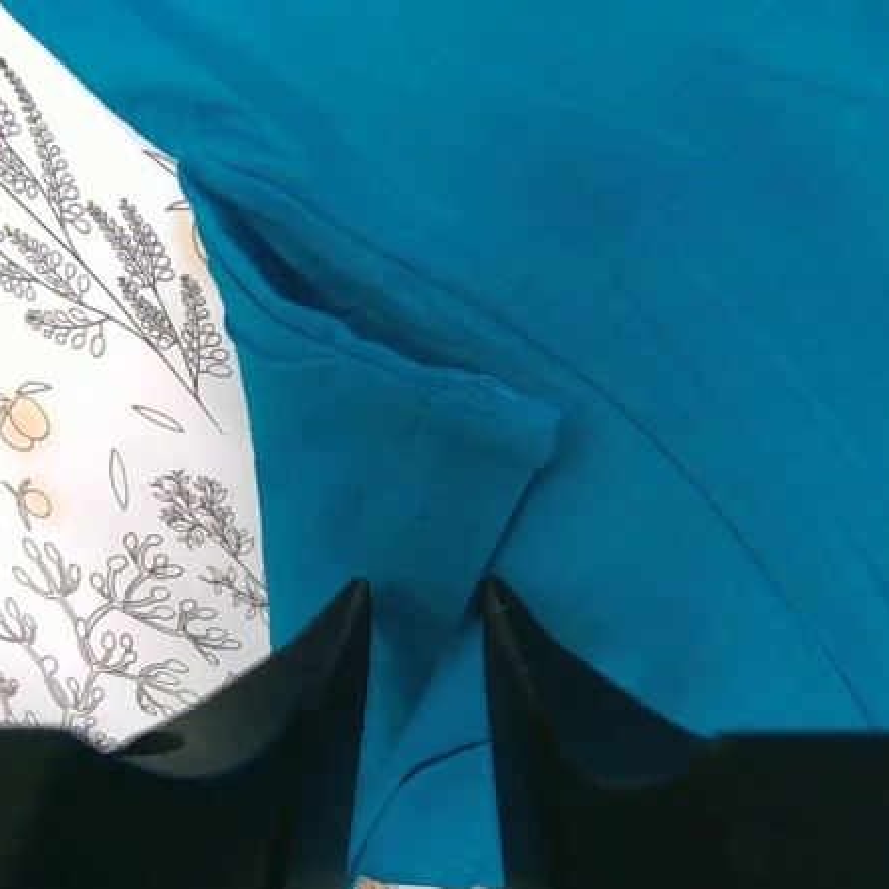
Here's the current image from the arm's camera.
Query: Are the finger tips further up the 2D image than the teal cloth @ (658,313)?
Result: no
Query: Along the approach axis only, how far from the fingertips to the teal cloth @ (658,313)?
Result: 19 mm
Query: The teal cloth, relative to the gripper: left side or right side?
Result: right
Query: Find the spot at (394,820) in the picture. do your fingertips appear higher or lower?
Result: higher
